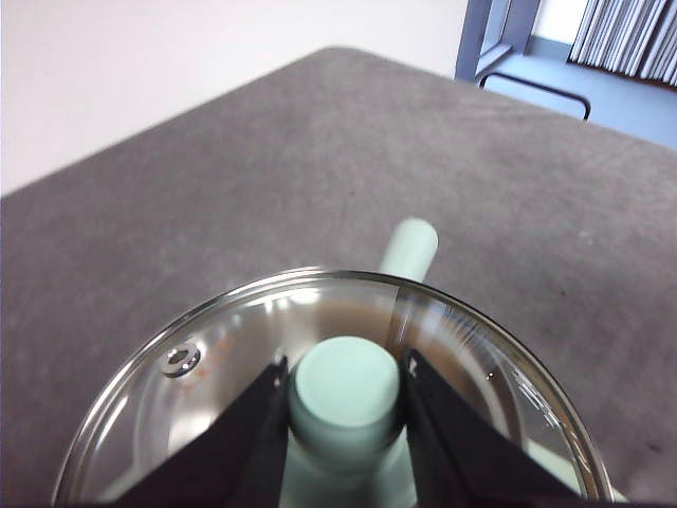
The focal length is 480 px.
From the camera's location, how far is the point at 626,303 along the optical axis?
44.6 centimetres

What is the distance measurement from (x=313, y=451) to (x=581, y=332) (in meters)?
0.372

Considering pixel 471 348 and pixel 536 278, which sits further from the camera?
pixel 536 278

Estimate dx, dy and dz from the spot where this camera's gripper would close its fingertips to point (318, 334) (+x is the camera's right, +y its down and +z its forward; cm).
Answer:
(-1.1, 0.1, 5.9)

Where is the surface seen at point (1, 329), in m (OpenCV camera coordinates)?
(-0.278, 0.061, 0.389)

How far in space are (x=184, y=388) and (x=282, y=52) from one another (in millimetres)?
712

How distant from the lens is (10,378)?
35.7 cm

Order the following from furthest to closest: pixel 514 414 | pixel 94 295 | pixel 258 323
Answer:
1. pixel 94 295
2. pixel 258 323
3. pixel 514 414

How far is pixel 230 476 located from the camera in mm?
73

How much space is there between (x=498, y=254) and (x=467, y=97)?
1.149 ft

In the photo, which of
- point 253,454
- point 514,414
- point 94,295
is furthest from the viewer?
point 94,295

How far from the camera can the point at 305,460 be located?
0.382 feet

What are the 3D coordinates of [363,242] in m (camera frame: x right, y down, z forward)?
(0.017, -0.012, 0.488)

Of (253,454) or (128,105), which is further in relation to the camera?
(128,105)

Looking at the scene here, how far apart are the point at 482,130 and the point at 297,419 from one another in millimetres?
630

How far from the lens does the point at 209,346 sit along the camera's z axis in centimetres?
17.4

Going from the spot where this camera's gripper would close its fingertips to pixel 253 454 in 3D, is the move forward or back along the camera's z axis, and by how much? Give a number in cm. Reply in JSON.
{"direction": "back", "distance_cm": 4.4}

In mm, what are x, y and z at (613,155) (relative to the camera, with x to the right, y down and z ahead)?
(352, -132, 638)

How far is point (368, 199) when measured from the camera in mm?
541

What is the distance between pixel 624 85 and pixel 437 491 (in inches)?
120.01

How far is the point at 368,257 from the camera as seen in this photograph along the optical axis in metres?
0.472

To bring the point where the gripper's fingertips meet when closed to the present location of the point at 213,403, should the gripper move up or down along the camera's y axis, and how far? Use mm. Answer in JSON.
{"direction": "down", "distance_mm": 22}

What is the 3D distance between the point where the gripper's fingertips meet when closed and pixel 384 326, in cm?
6.3

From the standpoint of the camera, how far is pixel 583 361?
396 millimetres

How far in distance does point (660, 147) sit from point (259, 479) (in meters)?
0.750

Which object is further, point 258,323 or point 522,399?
point 258,323

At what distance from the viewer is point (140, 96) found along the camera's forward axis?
59.9 cm
